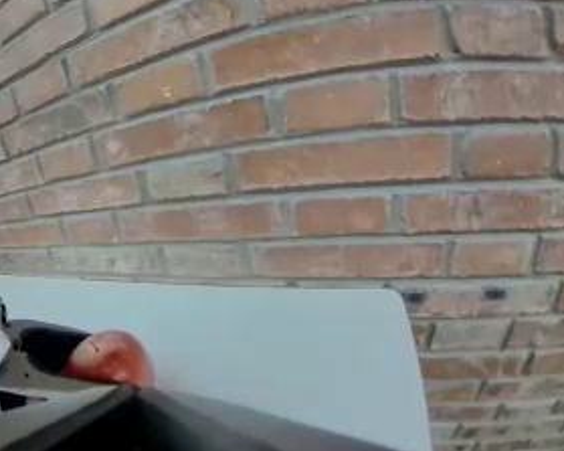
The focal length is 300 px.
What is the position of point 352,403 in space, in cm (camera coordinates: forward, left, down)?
(25.6, -7.0, 14.9)

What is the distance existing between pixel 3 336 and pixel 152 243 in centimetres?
28.8

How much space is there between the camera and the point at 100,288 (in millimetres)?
423

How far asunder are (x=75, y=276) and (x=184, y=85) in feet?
1.253

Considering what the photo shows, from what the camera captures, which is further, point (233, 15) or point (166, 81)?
point (166, 81)

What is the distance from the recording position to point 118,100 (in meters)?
0.319

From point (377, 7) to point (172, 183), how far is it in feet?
0.944

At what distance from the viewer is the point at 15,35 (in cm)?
27.5

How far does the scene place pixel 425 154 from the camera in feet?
1.065

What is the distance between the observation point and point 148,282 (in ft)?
1.421

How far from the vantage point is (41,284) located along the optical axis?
444 mm

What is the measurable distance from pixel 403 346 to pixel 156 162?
0.338m

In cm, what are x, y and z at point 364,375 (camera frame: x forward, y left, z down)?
(28.2, -8.3, 13.4)

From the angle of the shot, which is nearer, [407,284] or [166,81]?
[166,81]

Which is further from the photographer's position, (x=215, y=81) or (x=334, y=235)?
(x=334, y=235)

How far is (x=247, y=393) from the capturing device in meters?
0.268

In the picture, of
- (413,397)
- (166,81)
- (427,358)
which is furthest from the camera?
(427,358)

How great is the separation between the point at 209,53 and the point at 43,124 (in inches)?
10.36

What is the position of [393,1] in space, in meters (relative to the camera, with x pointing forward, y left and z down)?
(0.267, -0.117, -0.201)

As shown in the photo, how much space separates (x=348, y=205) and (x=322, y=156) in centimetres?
6.1

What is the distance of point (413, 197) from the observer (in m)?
0.345

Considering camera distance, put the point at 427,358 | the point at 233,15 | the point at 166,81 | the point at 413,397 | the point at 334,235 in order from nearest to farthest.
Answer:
the point at 413,397, the point at 233,15, the point at 166,81, the point at 334,235, the point at 427,358

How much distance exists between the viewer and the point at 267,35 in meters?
0.287
